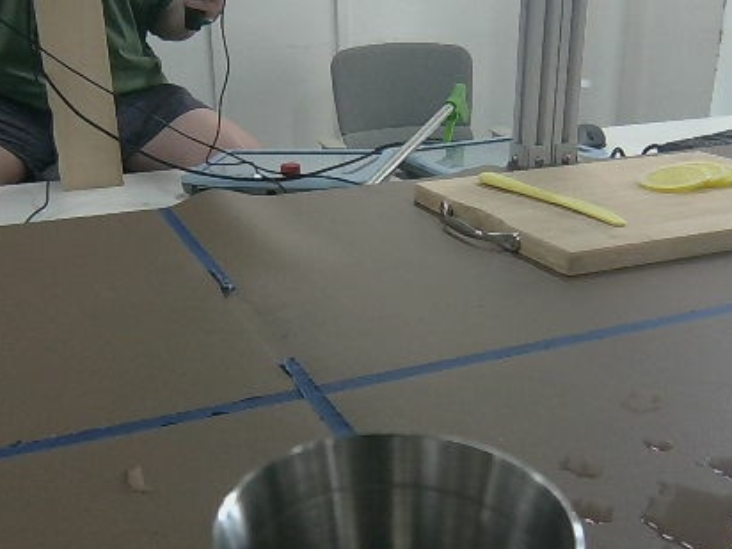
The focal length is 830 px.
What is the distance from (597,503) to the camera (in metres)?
0.310

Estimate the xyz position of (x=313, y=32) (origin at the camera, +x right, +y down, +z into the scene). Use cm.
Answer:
(-17.2, -78.6, 273.6)

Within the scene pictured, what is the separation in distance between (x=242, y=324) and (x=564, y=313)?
0.190m

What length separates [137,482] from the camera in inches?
12.88

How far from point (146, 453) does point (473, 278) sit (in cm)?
27.5

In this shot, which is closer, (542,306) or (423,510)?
(423,510)

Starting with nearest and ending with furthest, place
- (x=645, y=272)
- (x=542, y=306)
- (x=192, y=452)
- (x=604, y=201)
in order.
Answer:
(x=192, y=452) → (x=542, y=306) → (x=645, y=272) → (x=604, y=201)

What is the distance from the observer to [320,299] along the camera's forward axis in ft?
1.704

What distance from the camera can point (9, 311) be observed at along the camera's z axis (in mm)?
507

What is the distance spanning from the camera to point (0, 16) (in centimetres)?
151.6

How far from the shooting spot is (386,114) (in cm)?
251.5

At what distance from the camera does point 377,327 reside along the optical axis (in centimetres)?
47.4

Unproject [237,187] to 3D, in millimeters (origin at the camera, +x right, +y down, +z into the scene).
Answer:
(-185, -125, 1189)

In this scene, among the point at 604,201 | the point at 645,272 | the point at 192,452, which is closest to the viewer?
the point at 192,452

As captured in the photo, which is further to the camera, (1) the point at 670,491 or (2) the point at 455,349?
(2) the point at 455,349

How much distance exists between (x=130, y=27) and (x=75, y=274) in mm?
1221

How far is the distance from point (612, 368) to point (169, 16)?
1.505 metres

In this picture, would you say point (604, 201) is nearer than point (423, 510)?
No

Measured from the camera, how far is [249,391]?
401 millimetres

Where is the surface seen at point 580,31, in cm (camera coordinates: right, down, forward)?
(20.9, -23.7, 82.7)

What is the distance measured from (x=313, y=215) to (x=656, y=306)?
30.9 cm

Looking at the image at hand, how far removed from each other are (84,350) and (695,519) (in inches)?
12.47

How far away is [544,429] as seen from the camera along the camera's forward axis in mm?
364
